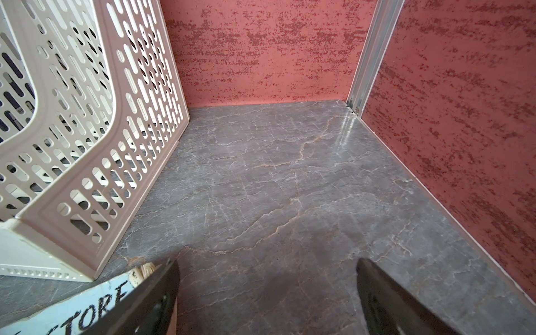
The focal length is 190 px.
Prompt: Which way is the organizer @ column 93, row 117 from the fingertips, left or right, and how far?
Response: left 11.9 inches

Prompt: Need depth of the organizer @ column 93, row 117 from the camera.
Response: ~12.9 inches

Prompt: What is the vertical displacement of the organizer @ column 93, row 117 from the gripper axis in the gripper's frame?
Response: up 0.3 inches

